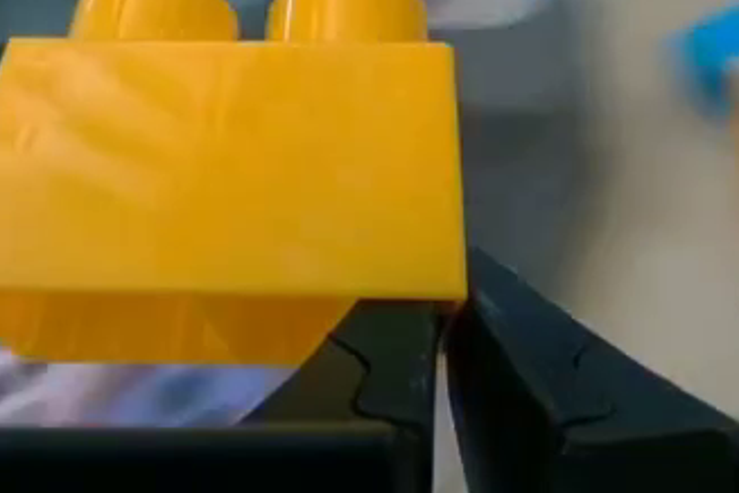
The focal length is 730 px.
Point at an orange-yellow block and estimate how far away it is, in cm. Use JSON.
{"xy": [209, 193], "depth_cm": 9.6}
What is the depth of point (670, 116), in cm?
33.5
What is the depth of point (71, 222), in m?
0.095
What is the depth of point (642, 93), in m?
0.348
